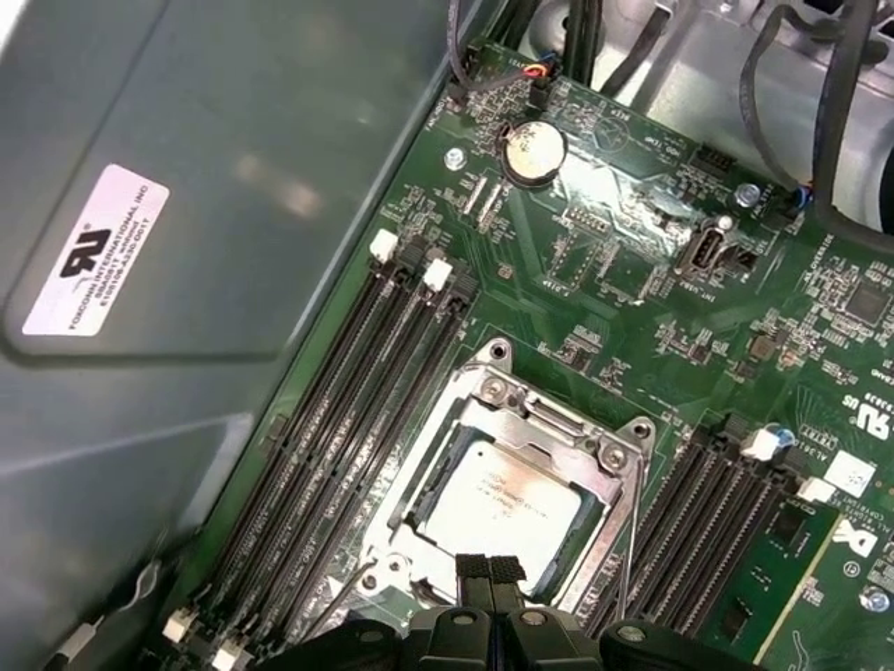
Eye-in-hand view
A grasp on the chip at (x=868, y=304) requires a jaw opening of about 1.2cm.
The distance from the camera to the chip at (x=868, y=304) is 18.3cm.
